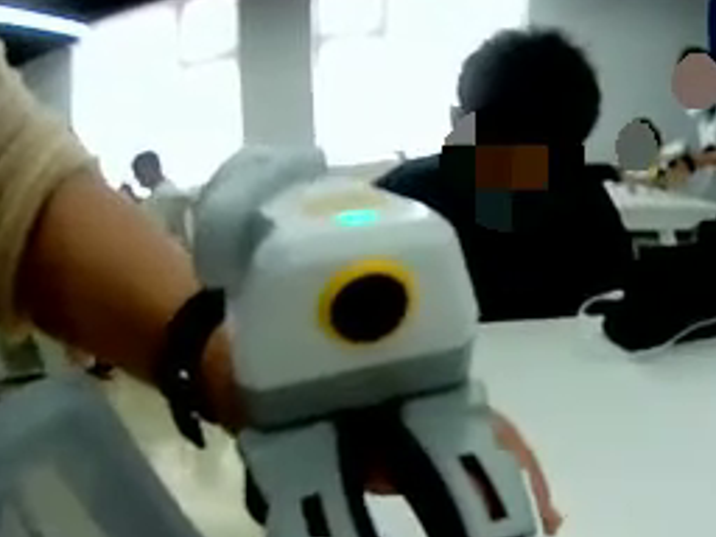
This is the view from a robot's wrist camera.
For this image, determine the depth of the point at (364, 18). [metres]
4.536
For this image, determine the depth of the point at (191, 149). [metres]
4.962
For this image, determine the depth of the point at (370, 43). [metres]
4.562
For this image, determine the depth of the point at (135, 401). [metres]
3.042
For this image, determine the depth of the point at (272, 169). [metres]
0.184
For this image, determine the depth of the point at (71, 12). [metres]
4.735
